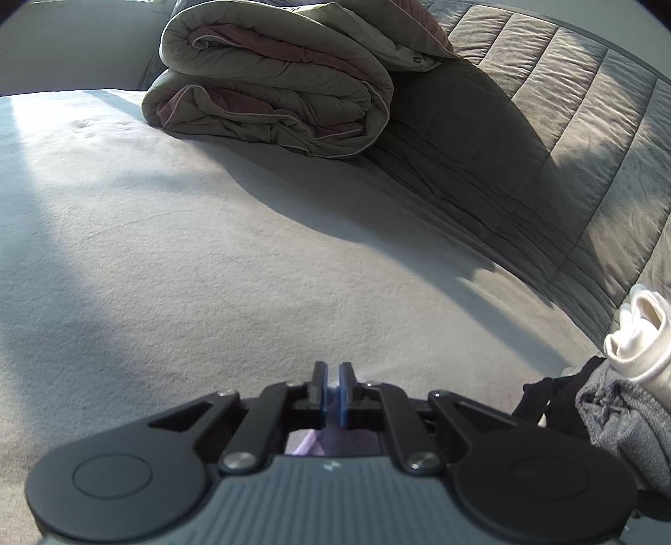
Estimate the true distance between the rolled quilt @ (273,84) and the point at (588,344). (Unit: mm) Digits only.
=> 681
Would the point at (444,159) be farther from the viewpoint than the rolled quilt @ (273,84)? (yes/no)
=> yes
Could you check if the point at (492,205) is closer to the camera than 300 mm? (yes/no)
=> no
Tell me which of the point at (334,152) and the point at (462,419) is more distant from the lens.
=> point at (334,152)
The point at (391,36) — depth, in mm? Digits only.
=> 519
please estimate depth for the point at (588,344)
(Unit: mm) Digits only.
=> 355
